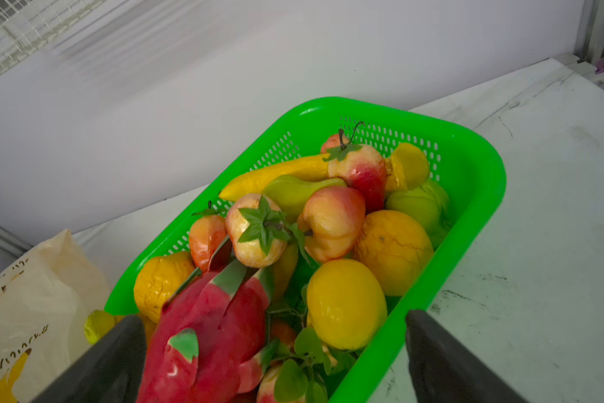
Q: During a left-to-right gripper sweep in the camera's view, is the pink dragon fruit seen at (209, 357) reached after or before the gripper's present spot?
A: before
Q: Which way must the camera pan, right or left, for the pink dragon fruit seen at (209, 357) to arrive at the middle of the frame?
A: left
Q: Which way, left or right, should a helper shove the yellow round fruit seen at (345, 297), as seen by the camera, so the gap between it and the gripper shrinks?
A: left
